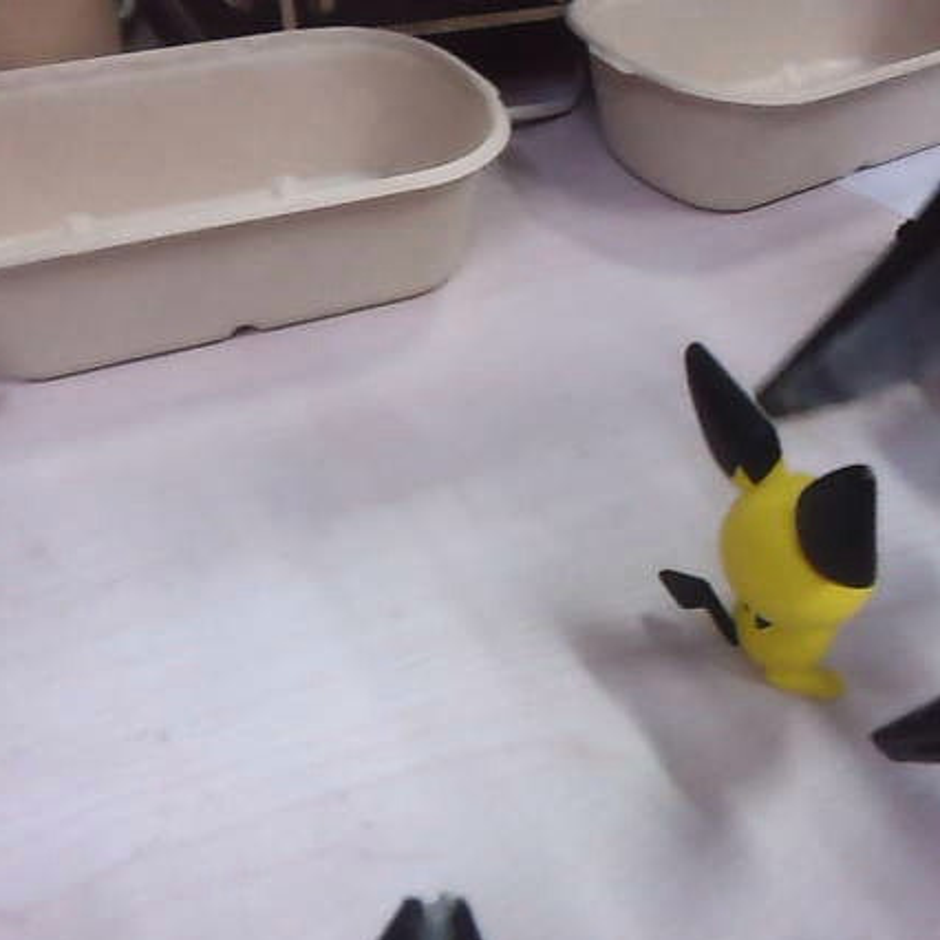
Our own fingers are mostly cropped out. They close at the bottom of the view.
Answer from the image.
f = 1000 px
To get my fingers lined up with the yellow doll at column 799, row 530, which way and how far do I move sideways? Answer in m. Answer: 0.056 metres to the right
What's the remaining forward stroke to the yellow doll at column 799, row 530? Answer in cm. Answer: 9.5 centimetres
